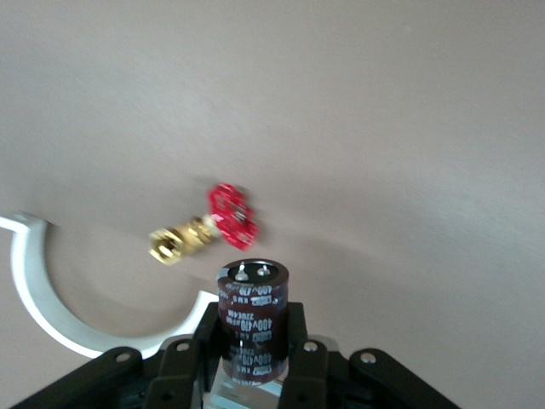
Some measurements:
<question>Depth reading at the electrolytic capacitor @ <252, 317>? Round it.</question>
<answer>~13 centimetres.</answer>
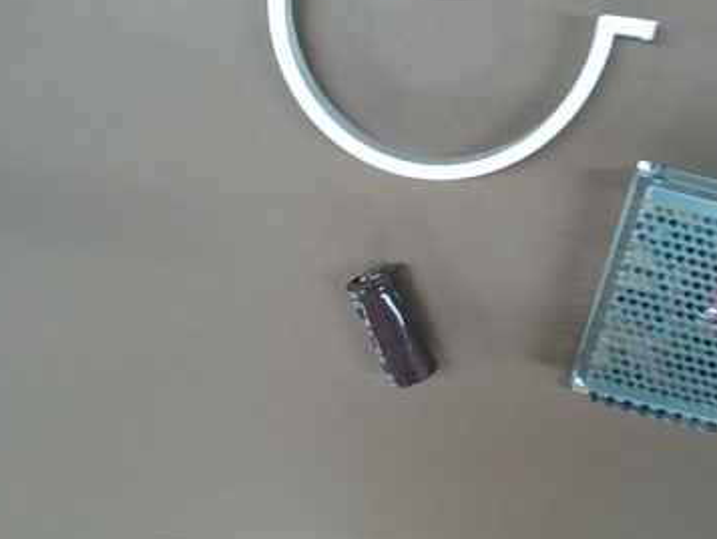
<question>Depth reading at the surface at <402, 419>? Round it.</question>
<answer>~45 centimetres.</answer>
